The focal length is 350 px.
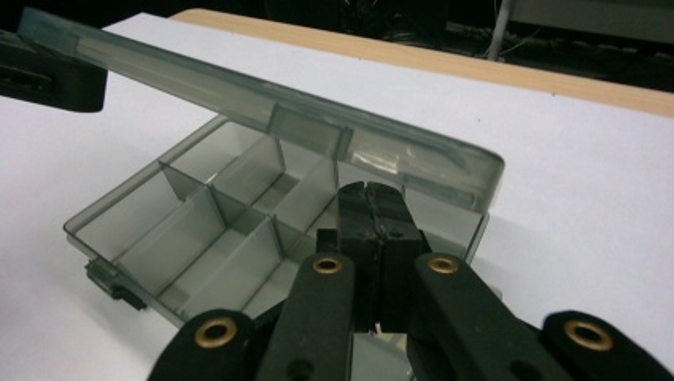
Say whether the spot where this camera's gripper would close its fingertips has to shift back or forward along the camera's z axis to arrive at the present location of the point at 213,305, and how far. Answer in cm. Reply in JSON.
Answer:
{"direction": "forward", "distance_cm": 5.5}

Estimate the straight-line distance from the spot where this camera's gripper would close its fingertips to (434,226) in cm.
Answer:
11.8

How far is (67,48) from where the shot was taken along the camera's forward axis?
0.476 feet

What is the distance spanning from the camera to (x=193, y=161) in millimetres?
245

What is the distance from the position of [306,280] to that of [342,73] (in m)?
0.339

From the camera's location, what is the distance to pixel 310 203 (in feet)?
0.712

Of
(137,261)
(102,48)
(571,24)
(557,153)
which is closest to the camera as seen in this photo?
(102,48)

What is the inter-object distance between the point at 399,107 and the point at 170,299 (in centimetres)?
24.3

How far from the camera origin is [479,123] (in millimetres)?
295

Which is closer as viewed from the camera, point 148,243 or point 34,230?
point 148,243

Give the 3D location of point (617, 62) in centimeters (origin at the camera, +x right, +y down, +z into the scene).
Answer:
(128.1, -58.4, 155.4)

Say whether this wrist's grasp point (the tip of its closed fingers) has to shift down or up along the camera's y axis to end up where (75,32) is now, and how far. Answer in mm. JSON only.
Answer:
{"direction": "up", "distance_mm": 74}

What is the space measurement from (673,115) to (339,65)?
327 millimetres

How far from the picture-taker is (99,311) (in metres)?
0.197

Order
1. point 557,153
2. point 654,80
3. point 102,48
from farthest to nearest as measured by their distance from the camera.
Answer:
point 654,80, point 557,153, point 102,48

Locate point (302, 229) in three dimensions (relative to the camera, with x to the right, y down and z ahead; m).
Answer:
(-0.021, 0.024, 0.221)

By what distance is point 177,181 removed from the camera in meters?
0.225

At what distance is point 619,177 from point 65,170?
429 mm

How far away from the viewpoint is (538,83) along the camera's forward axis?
37.5 centimetres

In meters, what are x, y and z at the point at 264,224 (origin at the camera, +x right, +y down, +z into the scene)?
(-0.037, 0.017, 0.180)

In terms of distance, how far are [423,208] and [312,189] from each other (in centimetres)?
7.0

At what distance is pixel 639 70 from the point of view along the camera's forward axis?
1.503 m

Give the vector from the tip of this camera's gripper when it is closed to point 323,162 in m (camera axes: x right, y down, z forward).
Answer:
(-0.016, -0.026, 0.100)

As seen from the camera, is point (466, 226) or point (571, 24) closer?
point (466, 226)

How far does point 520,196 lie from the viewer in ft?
0.776

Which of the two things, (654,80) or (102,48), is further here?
(654,80)
